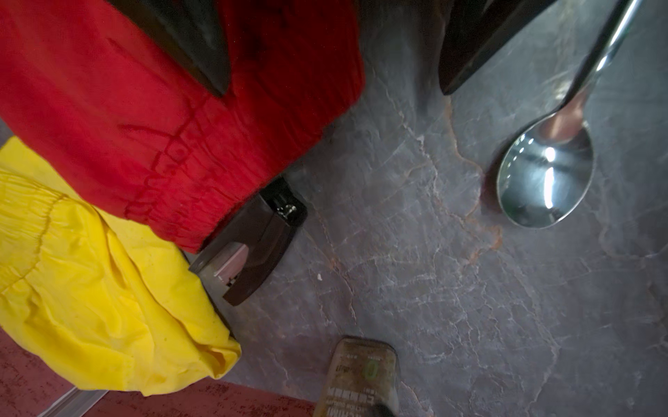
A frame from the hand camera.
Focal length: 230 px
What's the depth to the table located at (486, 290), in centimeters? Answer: 14.3
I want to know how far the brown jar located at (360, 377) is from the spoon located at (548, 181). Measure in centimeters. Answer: 15.7
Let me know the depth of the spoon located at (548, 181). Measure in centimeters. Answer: 10.3
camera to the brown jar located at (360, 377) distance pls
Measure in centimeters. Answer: 16.6
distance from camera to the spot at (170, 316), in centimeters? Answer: 22.3
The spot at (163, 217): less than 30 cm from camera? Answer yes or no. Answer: yes
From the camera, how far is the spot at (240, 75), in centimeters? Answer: 9.7
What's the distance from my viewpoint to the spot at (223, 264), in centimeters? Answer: 17.4
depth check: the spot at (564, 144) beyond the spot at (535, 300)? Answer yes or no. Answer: no
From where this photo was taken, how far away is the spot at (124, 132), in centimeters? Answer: 11.7
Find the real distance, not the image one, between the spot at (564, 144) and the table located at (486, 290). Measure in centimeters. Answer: 8.4
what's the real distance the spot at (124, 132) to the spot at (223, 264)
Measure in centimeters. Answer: 9.6
